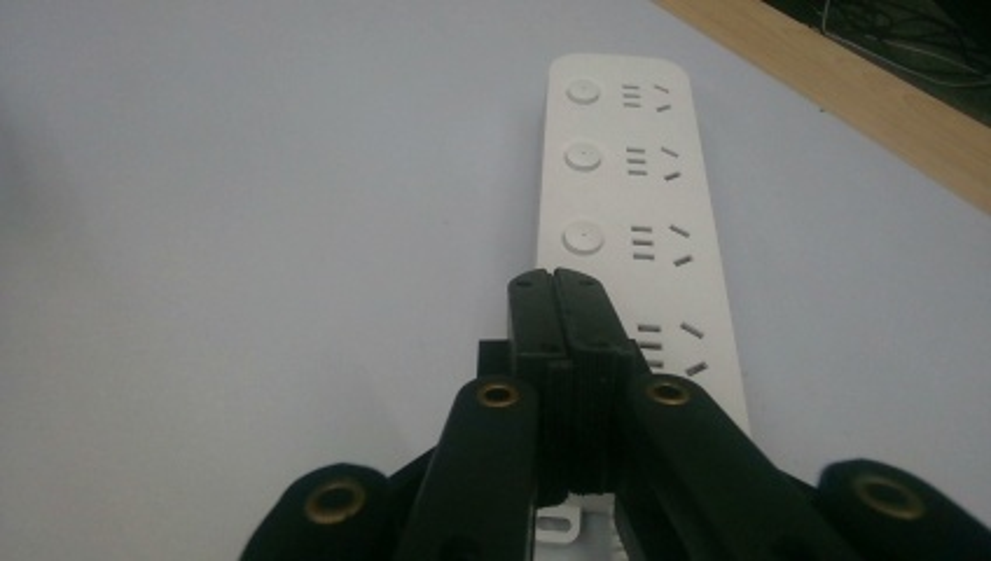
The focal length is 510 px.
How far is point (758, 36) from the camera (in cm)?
34.5
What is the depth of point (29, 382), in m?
0.187
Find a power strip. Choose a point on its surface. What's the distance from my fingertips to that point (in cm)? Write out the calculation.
Where the fingertips would meet: pixel (535, 309), depth ≈ 11.2 cm
Power strip: pixel (620, 176), depth ≈ 20.5 cm
Forward = object depth - fingertip depth = 20.5 - 11.2 = 9.3 cm
Right of the fingertips ≈ 4.2 cm
Down from the fingertips ≈ -4.8 cm
Straight-line distance = sqrt(forward^2 + right^2 + down^2) = sqrt(9.3^2 + 4.2^2 + (-4.8)^2) = 11.3 cm
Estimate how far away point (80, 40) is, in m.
0.304
